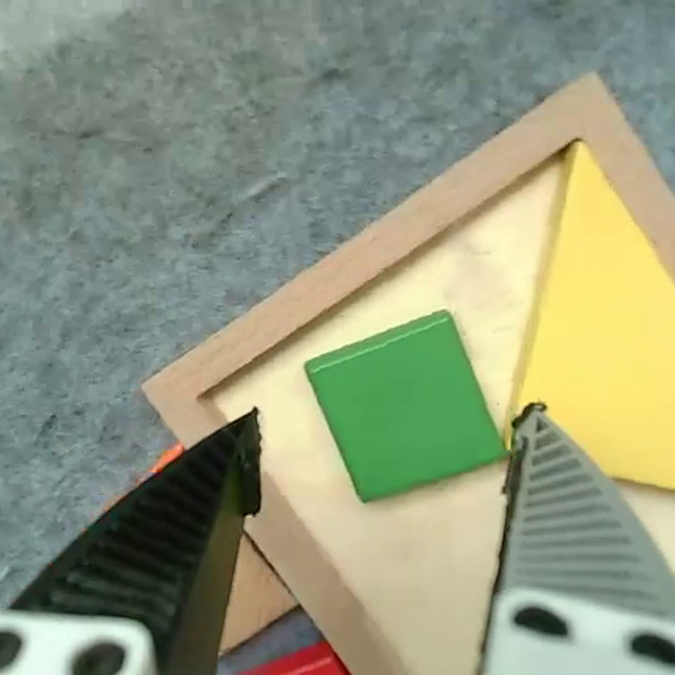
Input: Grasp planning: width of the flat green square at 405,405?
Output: I'd put it at 3 centimeters.
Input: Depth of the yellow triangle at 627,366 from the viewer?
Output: Roughly 14 centimeters.
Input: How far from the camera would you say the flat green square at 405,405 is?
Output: Its depth is about 14 centimeters.
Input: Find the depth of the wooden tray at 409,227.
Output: 14 centimeters.
